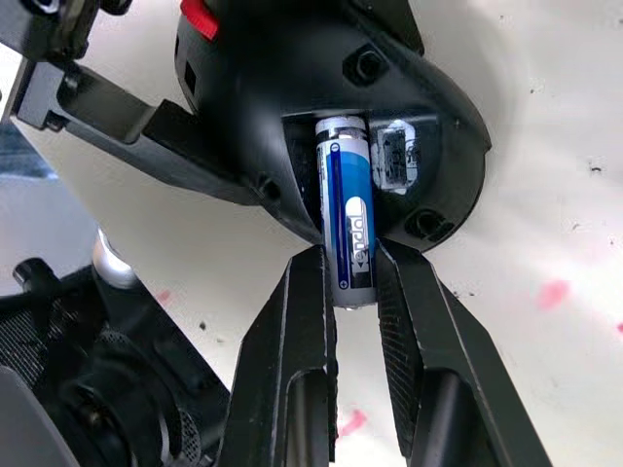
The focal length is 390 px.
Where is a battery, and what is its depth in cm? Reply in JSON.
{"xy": [343, 148], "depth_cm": 9.7}
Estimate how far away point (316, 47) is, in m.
0.09
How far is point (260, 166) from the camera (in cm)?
10.8
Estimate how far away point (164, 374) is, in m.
0.30
